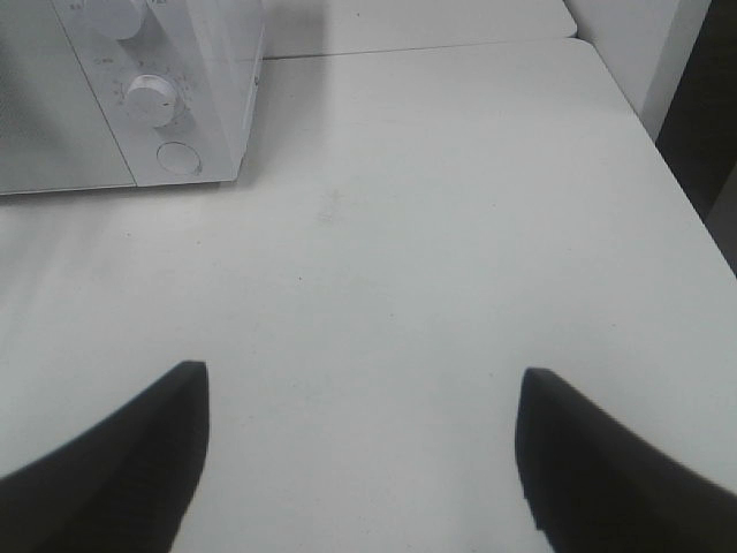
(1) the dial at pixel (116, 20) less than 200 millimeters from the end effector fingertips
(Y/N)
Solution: N
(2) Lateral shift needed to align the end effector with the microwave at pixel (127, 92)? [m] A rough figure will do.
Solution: left 0.18 meters
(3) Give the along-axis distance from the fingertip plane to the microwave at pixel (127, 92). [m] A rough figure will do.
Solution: 0.37 meters
